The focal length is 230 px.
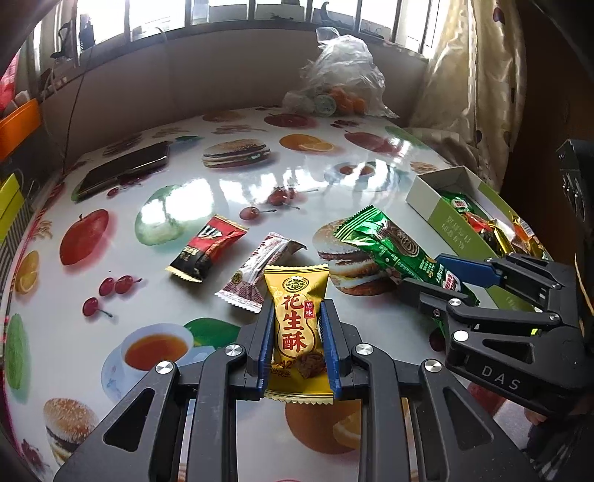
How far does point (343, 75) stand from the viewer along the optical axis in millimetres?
343

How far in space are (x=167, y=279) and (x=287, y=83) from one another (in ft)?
1.65

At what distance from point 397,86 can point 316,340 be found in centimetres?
75.7

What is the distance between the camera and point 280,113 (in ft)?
1.32

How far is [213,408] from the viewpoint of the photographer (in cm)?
4.8

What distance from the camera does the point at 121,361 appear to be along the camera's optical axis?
111 mm

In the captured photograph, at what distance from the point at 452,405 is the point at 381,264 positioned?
112 mm

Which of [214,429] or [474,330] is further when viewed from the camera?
[474,330]

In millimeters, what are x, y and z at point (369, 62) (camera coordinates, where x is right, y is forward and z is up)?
(144, 312, 362)

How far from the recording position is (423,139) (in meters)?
0.54

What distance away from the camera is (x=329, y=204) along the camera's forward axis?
22.4 centimetres

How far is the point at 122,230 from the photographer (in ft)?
0.61

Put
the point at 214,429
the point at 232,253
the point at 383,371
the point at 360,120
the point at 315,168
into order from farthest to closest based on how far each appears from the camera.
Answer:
the point at 360,120
the point at 315,168
the point at 232,253
the point at 383,371
the point at 214,429

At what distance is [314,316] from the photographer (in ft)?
0.35

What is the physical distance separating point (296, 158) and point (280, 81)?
0.31 meters

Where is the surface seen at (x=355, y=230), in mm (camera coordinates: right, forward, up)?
(44, 163, 14)

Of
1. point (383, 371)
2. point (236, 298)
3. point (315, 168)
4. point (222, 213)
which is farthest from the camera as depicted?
point (315, 168)

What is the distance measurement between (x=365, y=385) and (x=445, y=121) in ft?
2.73

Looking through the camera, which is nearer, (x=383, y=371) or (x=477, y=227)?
(x=383, y=371)

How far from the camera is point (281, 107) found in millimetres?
433

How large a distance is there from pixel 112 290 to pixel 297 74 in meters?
0.55

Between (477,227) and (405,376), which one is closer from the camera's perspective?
(405,376)

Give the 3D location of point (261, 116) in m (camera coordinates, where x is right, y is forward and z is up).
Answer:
(-0.065, 0.387, 0.258)
